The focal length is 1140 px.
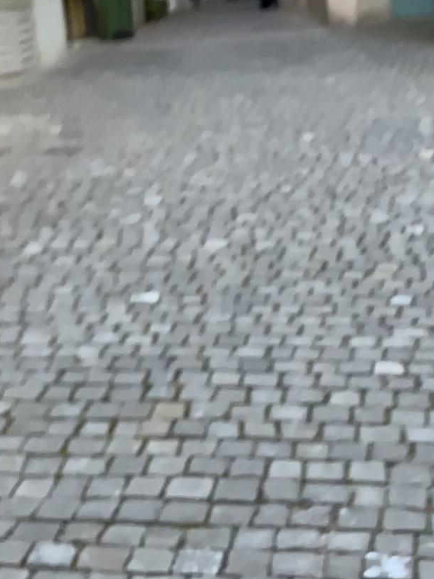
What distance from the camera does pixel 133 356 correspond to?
141 inches

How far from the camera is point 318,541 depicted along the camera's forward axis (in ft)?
8.24

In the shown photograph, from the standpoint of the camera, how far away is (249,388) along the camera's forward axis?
130 inches

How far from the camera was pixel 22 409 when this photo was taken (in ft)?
10.6

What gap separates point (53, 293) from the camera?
4223 millimetres

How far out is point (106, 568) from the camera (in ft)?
8.06

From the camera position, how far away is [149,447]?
299cm

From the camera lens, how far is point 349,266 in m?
4.37
